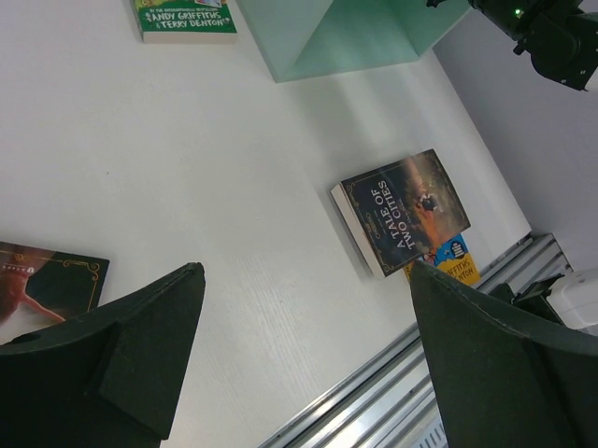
Prompt: To slide the dark book at pixel (402,209) toward the centre of the photo, which side of it should you push on, left or right? Format: JSON
Response: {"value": "right"}

Prompt: If a scanner moves across this frame left to right, which of the dark book at pixel (402,209) or the green book at pixel (164,21) gets scanned earlier? Format: JSON
Response: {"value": "the green book"}

